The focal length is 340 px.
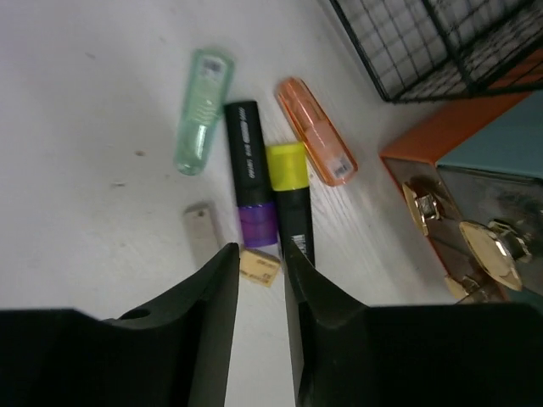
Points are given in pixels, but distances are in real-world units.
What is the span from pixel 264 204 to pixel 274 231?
2.3 centimetres

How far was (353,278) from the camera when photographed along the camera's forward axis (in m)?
0.28

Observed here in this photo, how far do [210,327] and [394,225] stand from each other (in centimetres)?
22.4

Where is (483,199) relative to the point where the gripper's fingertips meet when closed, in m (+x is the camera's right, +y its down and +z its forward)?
(0.107, -0.022, 0.013)

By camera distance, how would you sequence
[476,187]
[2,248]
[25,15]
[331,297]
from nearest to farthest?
[331,297], [476,187], [25,15], [2,248]

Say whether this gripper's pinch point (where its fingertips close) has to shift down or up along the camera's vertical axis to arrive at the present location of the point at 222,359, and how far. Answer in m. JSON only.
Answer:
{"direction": "down", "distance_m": 0.028}

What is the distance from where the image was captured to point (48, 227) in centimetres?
24.0

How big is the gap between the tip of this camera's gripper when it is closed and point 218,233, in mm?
115

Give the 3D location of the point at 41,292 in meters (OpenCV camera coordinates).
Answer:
(-0.174, 0.065, 0.249)

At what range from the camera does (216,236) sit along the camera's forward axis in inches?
10.01

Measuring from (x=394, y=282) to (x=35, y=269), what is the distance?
284mm

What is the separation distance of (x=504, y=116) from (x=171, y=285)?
0.25 m

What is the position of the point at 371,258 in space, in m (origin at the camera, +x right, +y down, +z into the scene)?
(0.082, 0.043, 0.279)

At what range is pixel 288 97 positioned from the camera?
0.23 metres

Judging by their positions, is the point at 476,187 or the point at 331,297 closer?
the point at 331,297

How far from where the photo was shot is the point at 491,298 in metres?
0.23

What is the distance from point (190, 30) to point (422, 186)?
0.19 metres

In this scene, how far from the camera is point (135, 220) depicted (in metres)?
0.25

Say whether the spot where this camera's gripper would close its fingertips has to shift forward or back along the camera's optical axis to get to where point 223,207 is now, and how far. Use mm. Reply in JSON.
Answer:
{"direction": "forward", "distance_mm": 105}

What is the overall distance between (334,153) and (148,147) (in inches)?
5.26

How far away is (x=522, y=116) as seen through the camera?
16.6 centimetres

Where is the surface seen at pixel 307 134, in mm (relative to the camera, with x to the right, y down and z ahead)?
(24, -51, 239)

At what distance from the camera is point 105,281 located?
25.4cm

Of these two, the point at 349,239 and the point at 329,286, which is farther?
the point at 349,239

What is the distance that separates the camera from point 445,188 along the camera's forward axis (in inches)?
7.53

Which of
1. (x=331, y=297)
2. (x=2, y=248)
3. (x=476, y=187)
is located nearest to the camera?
(x=331, y=297)

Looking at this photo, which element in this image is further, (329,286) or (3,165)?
(3,165)
